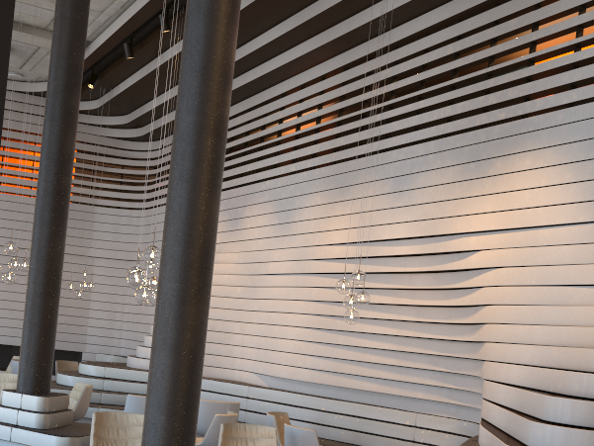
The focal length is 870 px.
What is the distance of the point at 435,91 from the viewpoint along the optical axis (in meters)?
9.88

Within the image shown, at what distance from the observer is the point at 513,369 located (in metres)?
7.35

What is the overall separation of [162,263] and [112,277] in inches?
487

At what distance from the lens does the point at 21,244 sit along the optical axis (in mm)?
17796

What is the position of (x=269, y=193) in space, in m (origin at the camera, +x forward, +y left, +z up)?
(12.99, 0.41, 0.42)

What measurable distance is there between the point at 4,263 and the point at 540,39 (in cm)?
1259

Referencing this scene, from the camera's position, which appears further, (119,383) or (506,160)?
(119,383)

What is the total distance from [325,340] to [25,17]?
7.12 metres

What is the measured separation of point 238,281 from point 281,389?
2.07m

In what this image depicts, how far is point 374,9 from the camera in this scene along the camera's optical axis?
34.5 ft

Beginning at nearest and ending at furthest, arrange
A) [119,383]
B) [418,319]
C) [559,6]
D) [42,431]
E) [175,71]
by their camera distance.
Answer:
1. [559,6]
2. [42,431]
3. [418,319]
4. [119,383]
5. [175,71]

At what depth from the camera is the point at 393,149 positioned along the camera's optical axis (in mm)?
10466

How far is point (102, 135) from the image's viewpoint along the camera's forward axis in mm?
18576

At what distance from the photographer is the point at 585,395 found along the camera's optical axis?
5.94 metres

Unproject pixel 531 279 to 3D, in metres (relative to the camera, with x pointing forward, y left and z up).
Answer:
(7.89, -2.12, -0.51)

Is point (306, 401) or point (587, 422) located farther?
point (306, 401)

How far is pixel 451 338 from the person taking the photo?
373 inches

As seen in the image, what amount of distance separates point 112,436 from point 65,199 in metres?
3.12

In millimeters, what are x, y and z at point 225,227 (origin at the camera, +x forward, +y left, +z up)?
(14226, 1150, -90)

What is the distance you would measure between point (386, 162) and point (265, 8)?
2.75 m

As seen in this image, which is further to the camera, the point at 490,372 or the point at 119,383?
the point at 119,383

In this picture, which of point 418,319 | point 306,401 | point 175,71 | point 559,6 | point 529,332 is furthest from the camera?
point 175,71

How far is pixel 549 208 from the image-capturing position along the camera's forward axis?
25.8 ft
